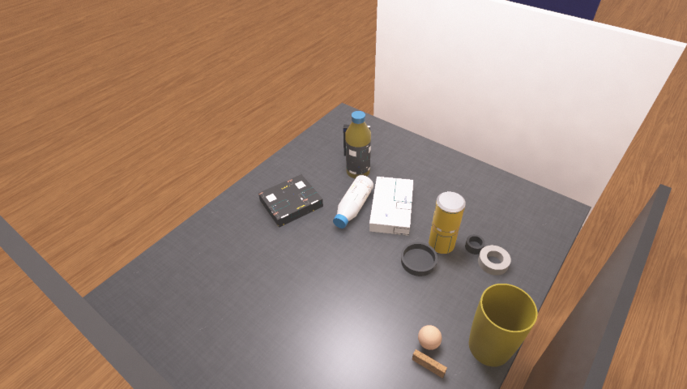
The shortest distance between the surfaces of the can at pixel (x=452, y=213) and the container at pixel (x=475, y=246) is 2.1 centimetres.
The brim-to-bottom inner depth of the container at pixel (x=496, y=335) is 13.0 centimetres.
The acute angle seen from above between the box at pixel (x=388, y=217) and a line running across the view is 81 deg.
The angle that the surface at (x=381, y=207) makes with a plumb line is 90 deg.
